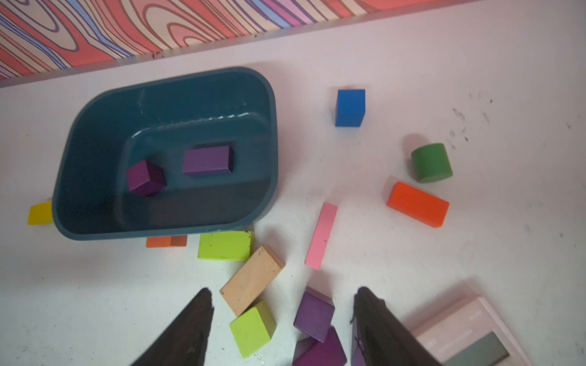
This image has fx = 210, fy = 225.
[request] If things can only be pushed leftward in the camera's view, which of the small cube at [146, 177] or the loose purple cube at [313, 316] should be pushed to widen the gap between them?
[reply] the small cube
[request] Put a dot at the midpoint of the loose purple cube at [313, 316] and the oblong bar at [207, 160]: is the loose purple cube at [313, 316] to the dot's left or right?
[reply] right
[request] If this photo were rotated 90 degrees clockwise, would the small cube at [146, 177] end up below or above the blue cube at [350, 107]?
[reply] above
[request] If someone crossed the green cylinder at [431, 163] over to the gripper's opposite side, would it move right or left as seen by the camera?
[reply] left
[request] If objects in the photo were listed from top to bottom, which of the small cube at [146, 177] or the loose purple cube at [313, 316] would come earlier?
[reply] the small cube
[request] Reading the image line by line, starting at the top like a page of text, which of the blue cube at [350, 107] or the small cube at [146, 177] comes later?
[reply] the small cube
